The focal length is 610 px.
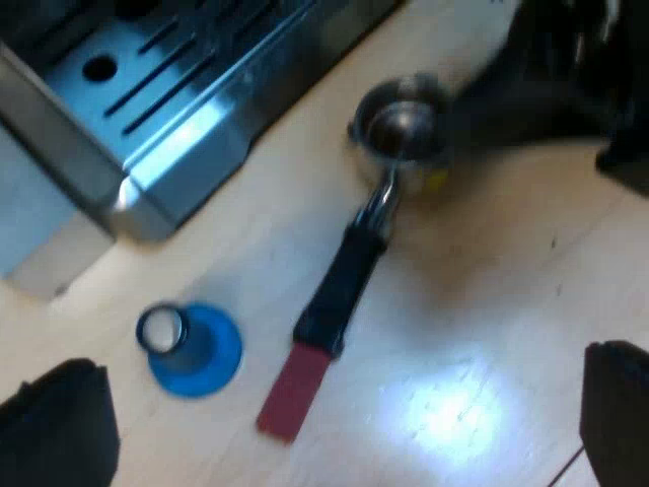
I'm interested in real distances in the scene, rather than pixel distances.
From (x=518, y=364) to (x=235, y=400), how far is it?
15.4 centimetres

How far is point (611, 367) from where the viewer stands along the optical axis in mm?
108

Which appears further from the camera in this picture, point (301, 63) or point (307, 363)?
point (301, 63)

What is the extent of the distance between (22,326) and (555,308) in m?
0.30

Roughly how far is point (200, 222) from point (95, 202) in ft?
0.21

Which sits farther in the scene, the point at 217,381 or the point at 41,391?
the point at 217,381

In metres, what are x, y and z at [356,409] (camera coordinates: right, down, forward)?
(0.013, 0.081, 0.331)

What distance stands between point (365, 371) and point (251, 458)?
7.5 cm

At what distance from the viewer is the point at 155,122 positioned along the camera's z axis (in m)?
0.32

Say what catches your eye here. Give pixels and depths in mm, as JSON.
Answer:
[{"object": "blue tamper", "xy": [188, 350], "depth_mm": 290}]

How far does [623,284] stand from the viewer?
1.131 feet

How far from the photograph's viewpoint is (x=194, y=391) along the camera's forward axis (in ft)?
1.07

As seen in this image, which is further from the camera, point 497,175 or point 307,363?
point 497,175

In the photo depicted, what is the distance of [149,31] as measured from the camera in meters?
0.34

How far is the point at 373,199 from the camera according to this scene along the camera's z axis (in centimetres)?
34.3

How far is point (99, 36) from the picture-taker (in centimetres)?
34.1

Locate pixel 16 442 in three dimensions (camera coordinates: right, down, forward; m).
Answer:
(-0.044, 0.026, 0.087)

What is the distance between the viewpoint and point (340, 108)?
384 mm
